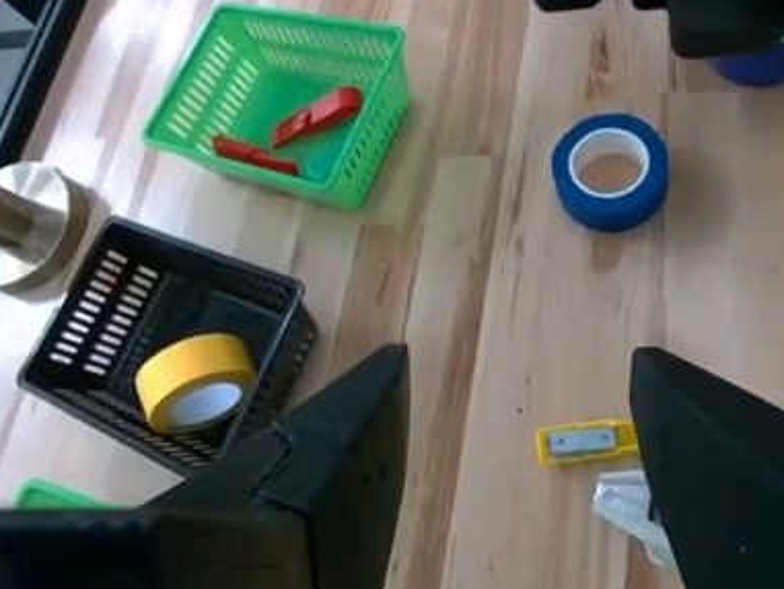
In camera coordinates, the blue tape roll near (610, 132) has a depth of 371 millimetres.
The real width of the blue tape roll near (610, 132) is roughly 61 millimetres.
